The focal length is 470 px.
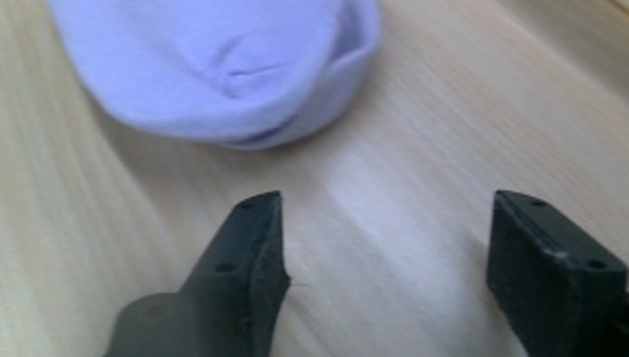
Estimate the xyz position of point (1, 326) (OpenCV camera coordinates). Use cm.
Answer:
(-7.8, 3.7, 11.9)

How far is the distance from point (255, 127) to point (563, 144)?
0.271 ft

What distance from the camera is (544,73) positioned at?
13.4cm

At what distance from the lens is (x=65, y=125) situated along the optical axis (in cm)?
14.7

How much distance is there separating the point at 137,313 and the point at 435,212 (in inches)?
3.04

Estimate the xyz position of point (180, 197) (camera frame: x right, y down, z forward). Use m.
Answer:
(-0.036, 0.005, 0.130)

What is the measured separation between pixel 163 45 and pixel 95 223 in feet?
0.177

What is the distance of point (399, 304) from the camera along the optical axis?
0.357 ft

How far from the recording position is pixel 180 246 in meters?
0.123

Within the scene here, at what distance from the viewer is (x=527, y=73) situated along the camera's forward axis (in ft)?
0.442

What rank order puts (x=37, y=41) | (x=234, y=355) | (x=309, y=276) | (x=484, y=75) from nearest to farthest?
(x=234, y=355)
(x=309, y=276)
(x=484, y=75)
(x=37, y=41)

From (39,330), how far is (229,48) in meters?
0.090

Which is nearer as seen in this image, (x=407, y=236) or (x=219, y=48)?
(x=407, y=236)

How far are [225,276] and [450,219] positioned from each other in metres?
0.068

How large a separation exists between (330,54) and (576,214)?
7.5 cm

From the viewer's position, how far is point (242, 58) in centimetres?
13.7

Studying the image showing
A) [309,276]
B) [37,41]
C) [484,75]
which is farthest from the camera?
[37,41]

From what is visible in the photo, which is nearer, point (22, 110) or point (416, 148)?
point (416, 148)

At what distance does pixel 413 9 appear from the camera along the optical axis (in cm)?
15.2

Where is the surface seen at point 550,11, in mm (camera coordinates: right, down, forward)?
(75, -53, 145)

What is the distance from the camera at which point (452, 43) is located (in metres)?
0.144

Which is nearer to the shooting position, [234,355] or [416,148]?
[234,355]

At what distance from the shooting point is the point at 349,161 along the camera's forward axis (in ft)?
0.422
